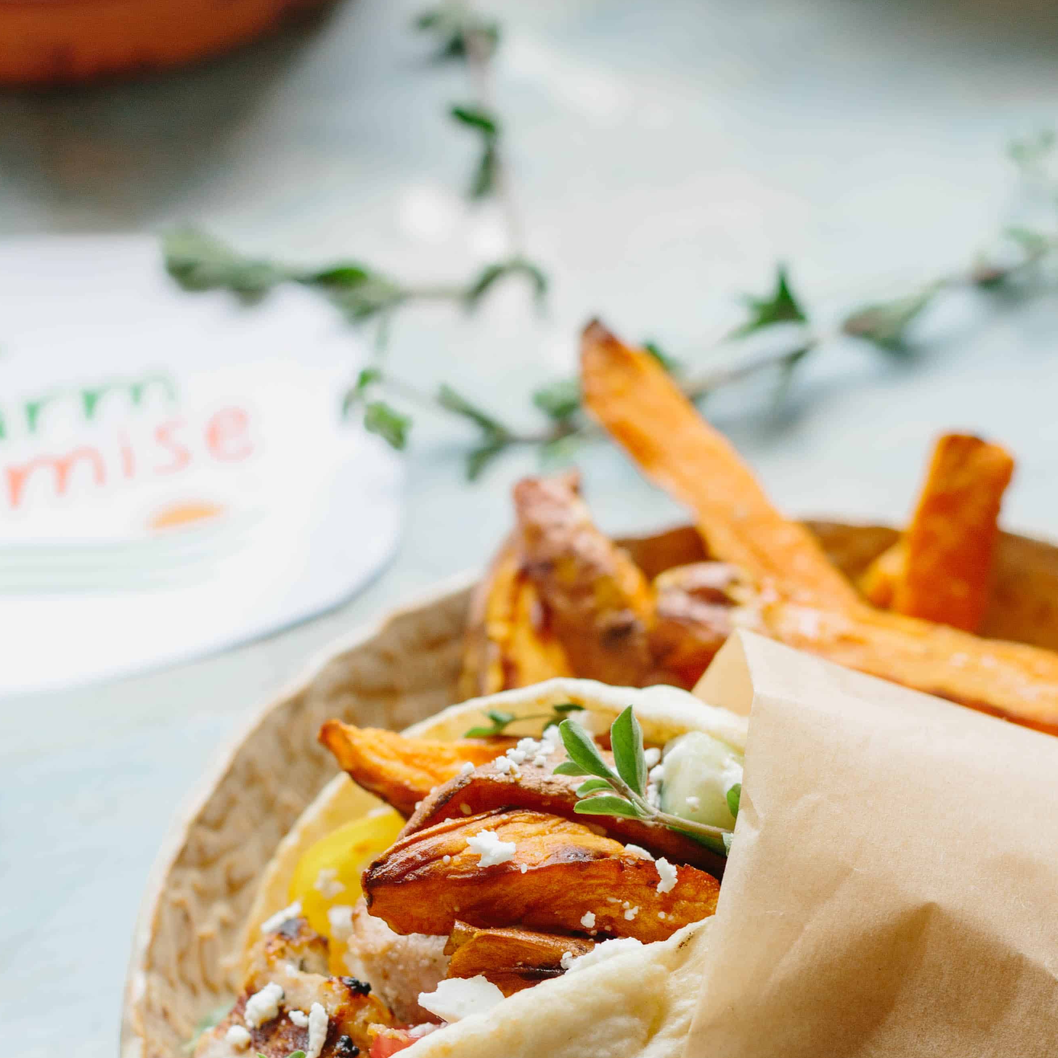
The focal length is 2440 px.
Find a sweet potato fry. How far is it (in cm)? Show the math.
Position in the image: (533, 881)
Edges: (365, 873), (718, 890)
Span in the image = √((718 - 365)² + (890 - 873)²) = 353 px
Real span ≈ 5.1 cm
Depth = focal length × real span / span in the image = 2440 × 5.1 / 353 = 35.3 cm
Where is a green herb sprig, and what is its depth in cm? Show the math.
Position in the image: (628, 782)
Edges: (561, 735), (727, 849)
Span in the image = √((727 - 561)² + (849 - 735)²) = 201 px
Real span ≈ 2.9 cm
Depth = focal length × real span / span in the image = 2440 × 2.9 / 201 = 35.2 cm
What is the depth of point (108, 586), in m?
0.51
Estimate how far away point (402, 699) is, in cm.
45.0
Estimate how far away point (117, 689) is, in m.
0.50
